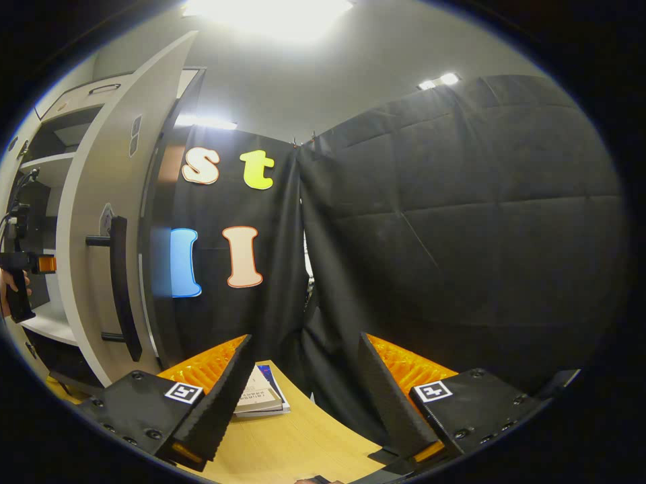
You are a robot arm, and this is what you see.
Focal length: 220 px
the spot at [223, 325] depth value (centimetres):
81
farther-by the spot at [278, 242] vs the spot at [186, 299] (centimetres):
29
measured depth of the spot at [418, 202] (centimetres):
60
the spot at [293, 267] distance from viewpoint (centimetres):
100
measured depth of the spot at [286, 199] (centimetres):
105
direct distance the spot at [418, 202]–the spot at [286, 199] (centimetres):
66
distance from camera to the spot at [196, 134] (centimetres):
77
